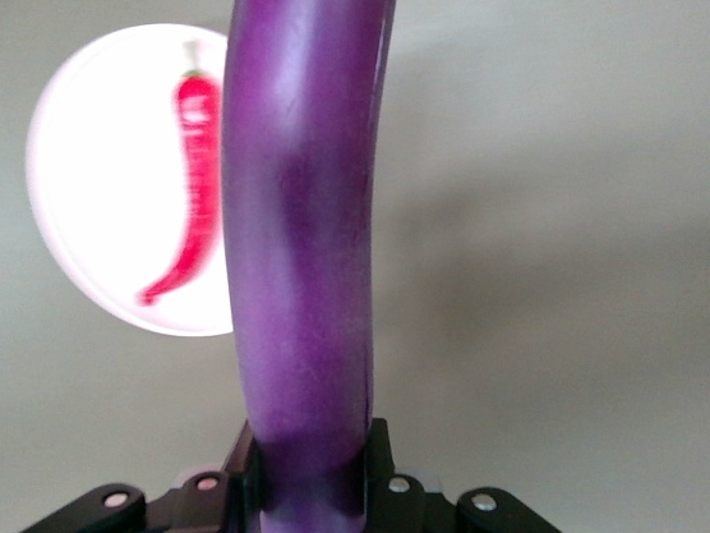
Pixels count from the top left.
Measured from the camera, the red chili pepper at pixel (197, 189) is 0.310 m away.
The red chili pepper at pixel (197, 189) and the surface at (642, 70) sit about 0.273 m from each other.
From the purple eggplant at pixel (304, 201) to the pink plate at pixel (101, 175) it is 0.284 m.
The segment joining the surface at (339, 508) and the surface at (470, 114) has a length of 0.240 m.
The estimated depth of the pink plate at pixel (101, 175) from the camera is 0.329 m.
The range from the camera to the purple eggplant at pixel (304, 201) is 0.099 m.
